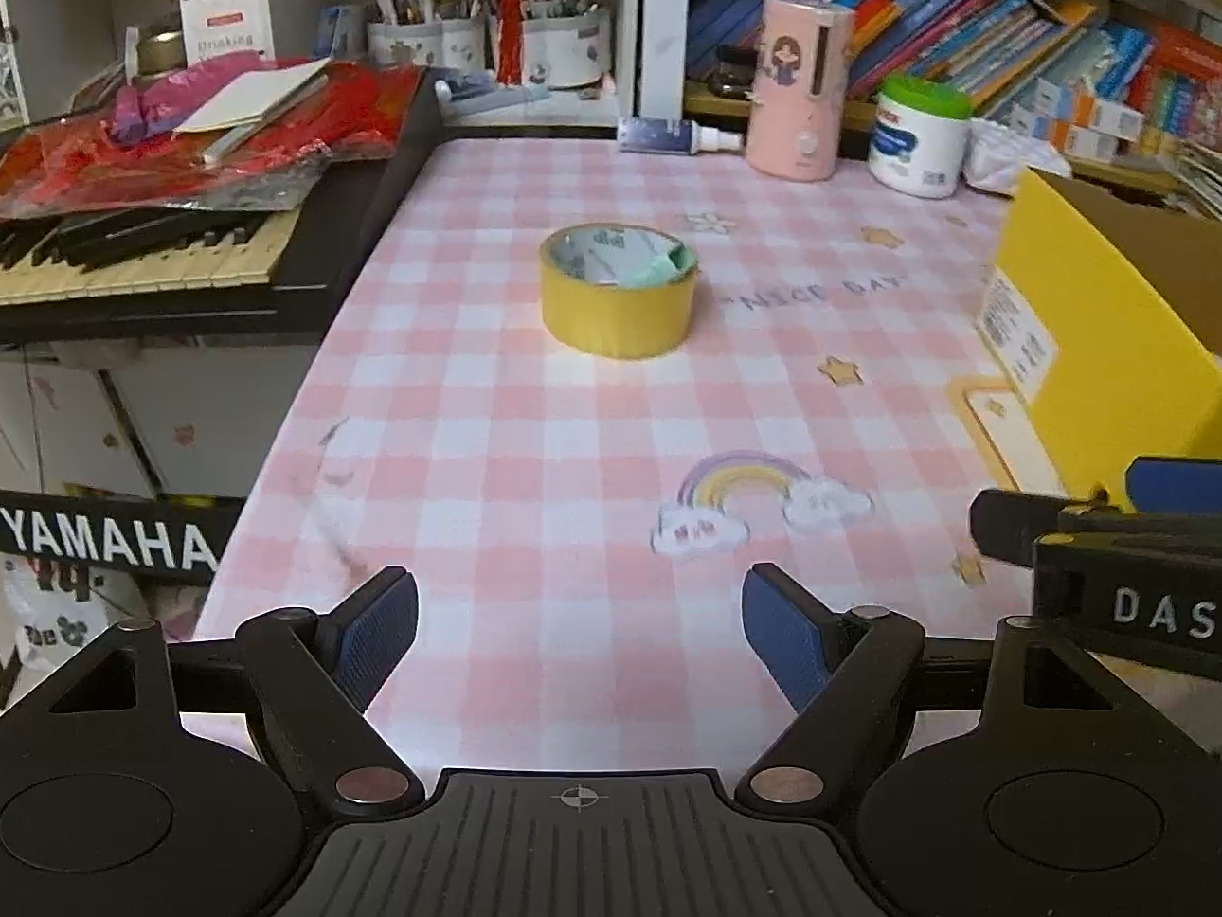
Would the yellow tape roll go between two walls 4 cm apart?
No.
Is it the pink checked tablecloth or the Yamaha keyboard that's closer to the camera? Reply in plain English.
The pink checked tablecloth is the nearer one.
Which is farther from the spot the photo was taken from, the yellow tape roll or the pink dispenser? Reply in plain English.
It's the pink dispenser.
Nearer to camera: the open yellow cardboard box, or the small spray bottle? Reply in plain English.
the open yellow cardboard box
Can you estimate how far the Yamaha keyboard at (59, 265) is from the yellow tape roll at (618, 288)? I need it in centimetres. Reply in plain English.
Best guess: 46.1 cm.
